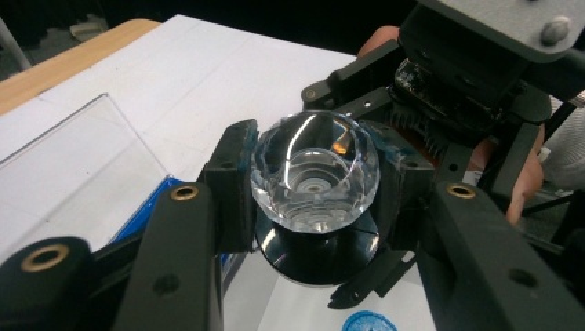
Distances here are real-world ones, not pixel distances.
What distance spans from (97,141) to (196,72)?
22.9 cm

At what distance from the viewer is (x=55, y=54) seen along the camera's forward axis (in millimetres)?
1637

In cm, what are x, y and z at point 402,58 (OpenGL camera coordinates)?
(5.7, 5.6, -15.7)

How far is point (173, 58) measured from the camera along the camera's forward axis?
1.417 ft

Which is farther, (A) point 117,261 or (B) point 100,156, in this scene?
(B) point 100,156

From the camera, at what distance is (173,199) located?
0.075 m

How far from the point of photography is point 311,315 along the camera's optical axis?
209 mm

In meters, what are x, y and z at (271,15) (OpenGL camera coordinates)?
(-0.055, 0.380, -0.755)

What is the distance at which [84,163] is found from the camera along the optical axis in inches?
8.31

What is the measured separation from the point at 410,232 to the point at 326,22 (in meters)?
0.717

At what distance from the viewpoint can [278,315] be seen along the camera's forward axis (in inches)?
8.17

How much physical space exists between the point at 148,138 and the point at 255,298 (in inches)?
8.10

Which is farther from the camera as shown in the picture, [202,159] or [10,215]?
[202,159]

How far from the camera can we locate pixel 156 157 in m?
0.299

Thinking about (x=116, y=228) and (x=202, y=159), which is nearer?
(x=116, y=228)

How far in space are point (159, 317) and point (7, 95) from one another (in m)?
0.482

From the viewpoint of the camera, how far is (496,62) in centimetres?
9.6
